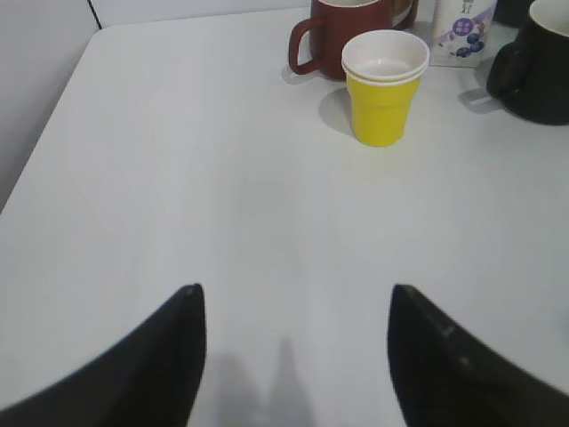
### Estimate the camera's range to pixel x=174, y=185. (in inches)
Looks like 16 in.

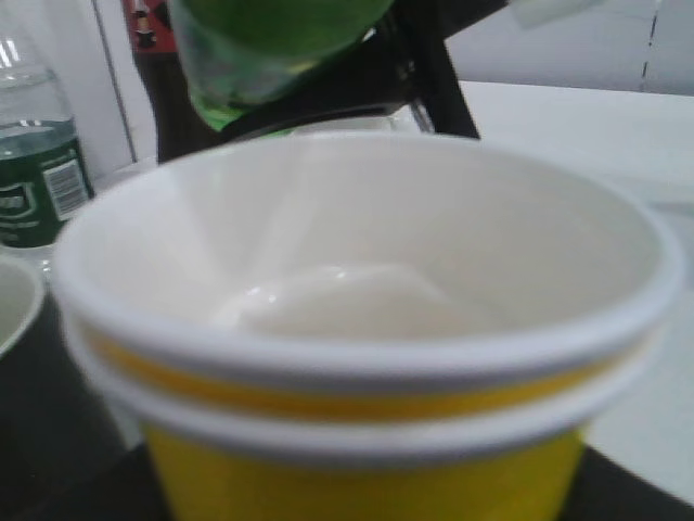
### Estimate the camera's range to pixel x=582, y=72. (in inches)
Looks like 26 in.

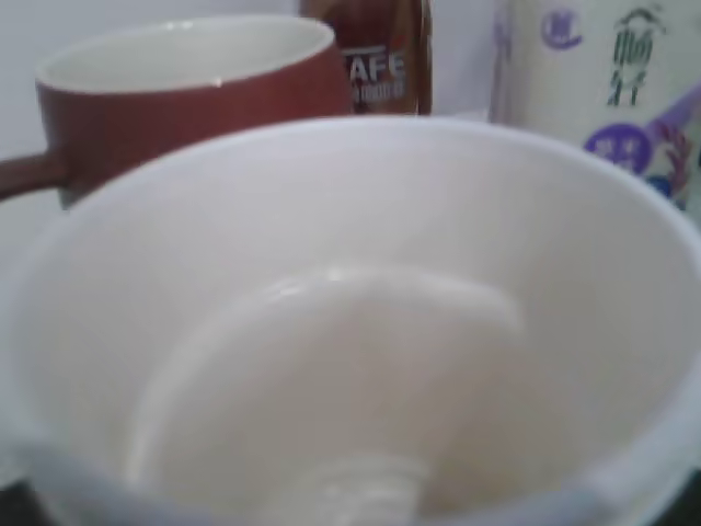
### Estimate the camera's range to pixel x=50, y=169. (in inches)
Looks like 5 in.

